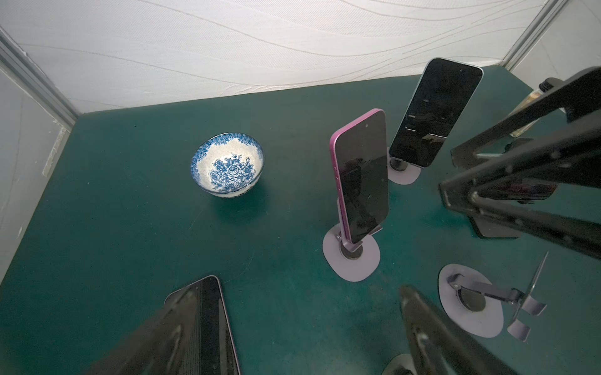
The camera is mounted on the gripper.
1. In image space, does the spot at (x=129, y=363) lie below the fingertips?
Yes
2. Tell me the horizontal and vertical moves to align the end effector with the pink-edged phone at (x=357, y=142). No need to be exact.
63 mm right, 26 mm up
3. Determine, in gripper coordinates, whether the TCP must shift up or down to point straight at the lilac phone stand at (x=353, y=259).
Down
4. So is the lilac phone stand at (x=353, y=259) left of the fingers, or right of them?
Right
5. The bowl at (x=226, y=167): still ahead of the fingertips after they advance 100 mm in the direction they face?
Yes
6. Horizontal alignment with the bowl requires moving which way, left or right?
Left
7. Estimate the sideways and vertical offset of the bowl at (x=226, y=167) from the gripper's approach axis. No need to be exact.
125 mm left, 67 mm down
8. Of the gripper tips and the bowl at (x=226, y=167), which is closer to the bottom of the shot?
The gripper tips
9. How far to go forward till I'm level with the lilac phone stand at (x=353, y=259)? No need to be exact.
~169 mm
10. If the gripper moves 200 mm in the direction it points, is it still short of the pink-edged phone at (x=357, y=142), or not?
No
